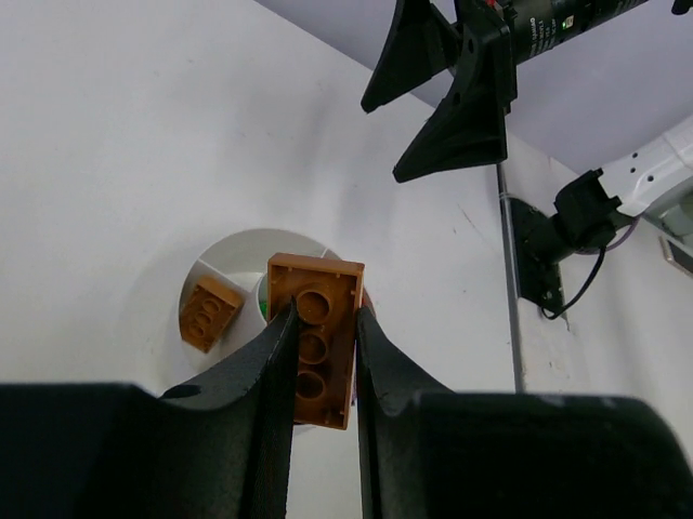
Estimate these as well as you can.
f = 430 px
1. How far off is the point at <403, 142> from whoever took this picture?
Roughly 64.4 centimetres
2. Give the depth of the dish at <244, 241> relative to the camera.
Roughly 32.0 centimetres
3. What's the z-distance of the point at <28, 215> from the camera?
Roughly 33.8 centimetres
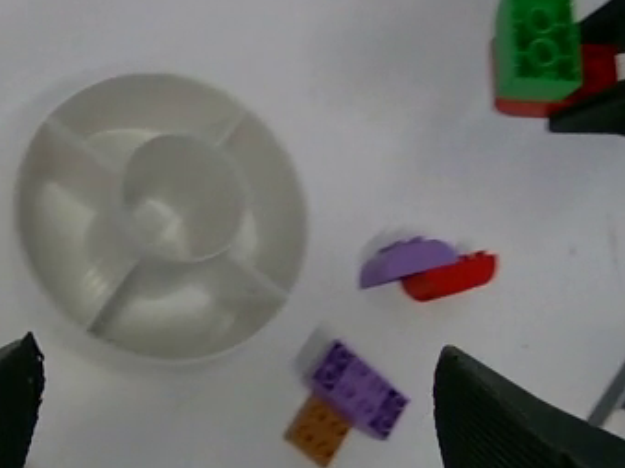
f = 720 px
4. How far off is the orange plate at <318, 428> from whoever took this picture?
Roughly 44.4 centimetres
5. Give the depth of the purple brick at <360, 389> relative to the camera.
Roughly 44.2 centimetres
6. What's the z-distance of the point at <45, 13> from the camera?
Roughly 44.9 centimetres
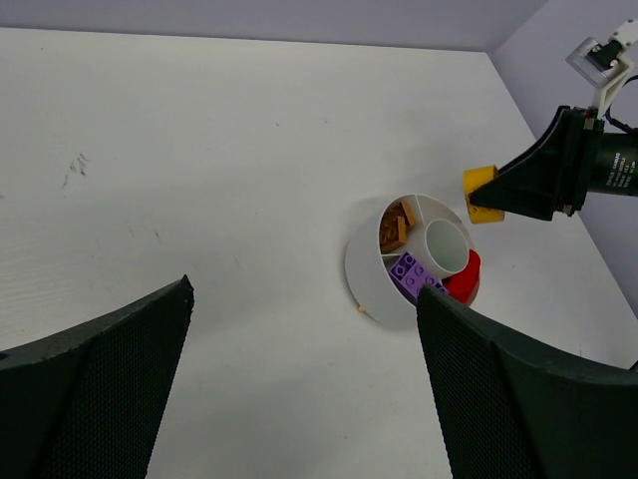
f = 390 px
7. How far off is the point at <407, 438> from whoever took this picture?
Roughly 44.8 centimetres
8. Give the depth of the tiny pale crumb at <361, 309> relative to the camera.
Roughly 47.6 centimetres
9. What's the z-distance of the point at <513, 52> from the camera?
Roughly 86.6 centimetres
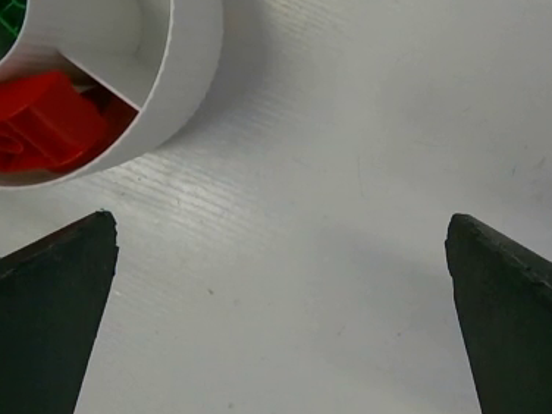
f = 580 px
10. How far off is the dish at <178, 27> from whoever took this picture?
Roughly 21.7 centimetres
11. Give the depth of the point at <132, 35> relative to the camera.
Roughly 27.4 centimetres
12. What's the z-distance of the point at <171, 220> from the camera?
Roughly 33.0 centimetres
